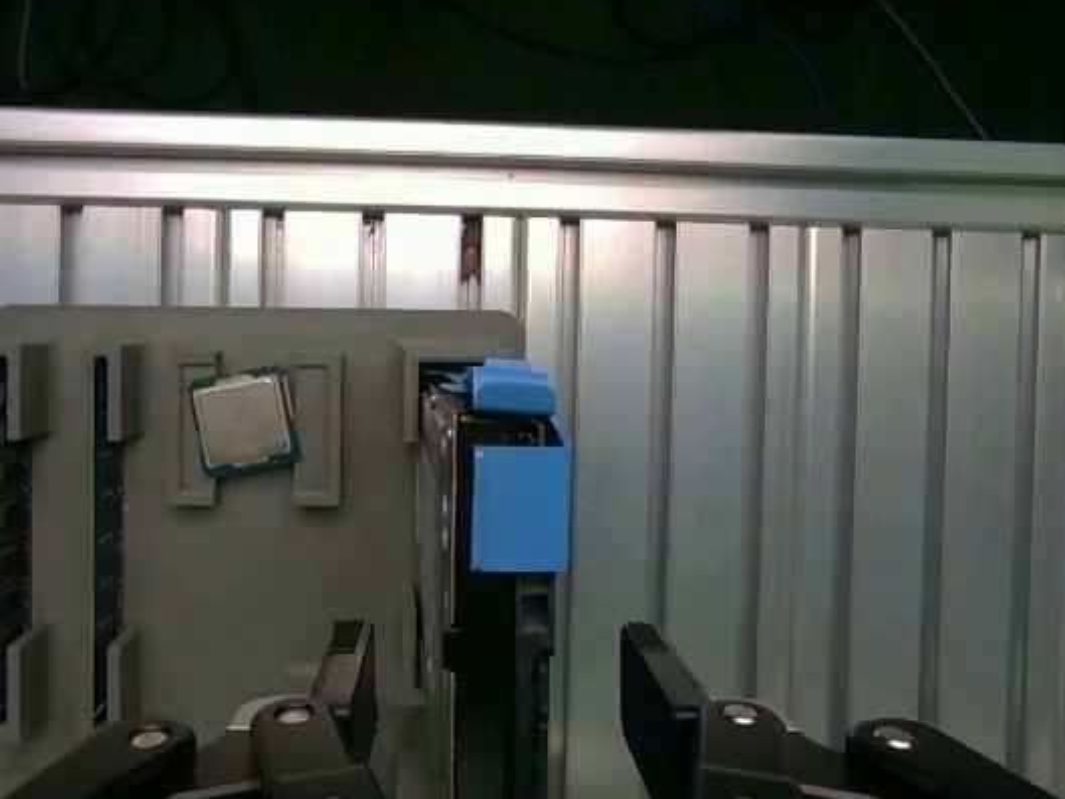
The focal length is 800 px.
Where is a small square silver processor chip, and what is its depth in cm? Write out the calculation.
Position in the image: (242, 409)
Opposite edges: (197, 428), (290, 412)
Span in pixels = √((290 − 197)² + (428 − 412)²) = 94 px
Real span ≈ 3.5 cm
Depth = focal length × real span / span in pixels = 800 × 3.5 / 94 = 29.8 cm
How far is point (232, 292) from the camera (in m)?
0.32
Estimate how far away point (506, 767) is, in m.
0.17
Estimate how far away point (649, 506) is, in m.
0.33
